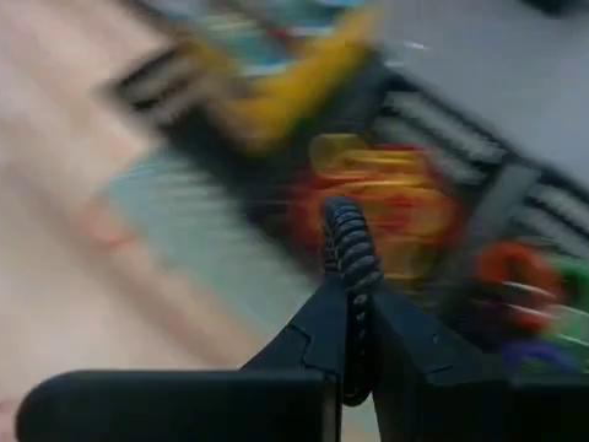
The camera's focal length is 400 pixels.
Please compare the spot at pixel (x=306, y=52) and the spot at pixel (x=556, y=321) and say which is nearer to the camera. The spot at pixel (x=306, y=52).
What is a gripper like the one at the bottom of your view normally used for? It is used for grasping and holding objects so they can be picked up and moved.
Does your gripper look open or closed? It looks closed, with its dark fingers meeting around the black ribbed piece.
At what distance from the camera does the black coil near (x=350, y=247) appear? About 10.4 centimeters.
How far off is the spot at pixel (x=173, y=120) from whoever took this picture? About 29.5 centimeters.
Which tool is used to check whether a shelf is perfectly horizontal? A spirit level
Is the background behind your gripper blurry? Yes, everything behind the gripper is blurred.
